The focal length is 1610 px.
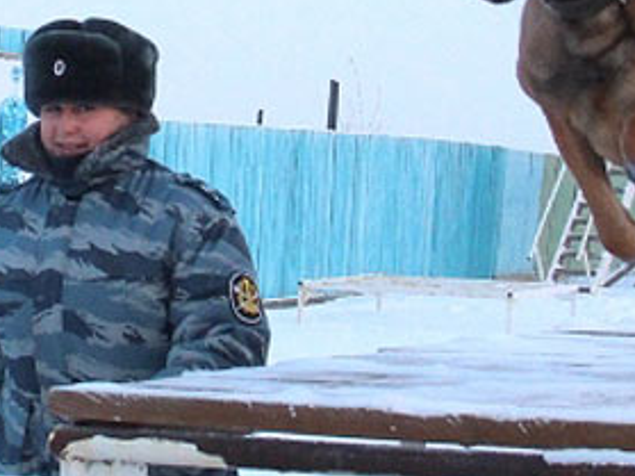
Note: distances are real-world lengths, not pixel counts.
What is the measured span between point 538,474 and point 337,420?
392 millimetres

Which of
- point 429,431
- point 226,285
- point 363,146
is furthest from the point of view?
point 363,146

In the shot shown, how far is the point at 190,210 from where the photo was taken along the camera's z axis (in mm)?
3628

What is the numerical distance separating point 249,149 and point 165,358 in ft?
43.7

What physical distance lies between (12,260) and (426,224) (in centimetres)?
1701

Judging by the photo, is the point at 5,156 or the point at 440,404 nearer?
the point at 440,404

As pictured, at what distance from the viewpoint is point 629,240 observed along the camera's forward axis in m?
3.47

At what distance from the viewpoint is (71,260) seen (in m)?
3.63

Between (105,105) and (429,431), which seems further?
(105,105)

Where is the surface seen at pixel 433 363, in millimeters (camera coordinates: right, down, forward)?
(292, 314, 4061)

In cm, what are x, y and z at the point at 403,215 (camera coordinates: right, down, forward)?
(108, -28, 2001)

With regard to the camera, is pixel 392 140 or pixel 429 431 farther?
pixel 392 140

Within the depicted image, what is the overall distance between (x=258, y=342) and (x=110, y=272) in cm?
42

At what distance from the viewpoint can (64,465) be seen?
3.12 metres

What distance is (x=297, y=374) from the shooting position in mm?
3616

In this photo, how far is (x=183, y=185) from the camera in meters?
3.69

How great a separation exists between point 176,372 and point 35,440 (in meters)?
0.34

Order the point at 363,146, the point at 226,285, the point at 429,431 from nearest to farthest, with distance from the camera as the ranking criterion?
the point at 429,431, the point at 226,285, the point at 363,146

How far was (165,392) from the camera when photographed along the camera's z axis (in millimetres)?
3050

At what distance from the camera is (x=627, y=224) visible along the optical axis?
3.46 m

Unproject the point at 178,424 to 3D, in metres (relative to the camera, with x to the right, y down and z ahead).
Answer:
(-0.26, 0.35, 3.04)

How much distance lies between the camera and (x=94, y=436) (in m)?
3.07

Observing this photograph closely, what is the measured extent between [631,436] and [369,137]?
657 inches
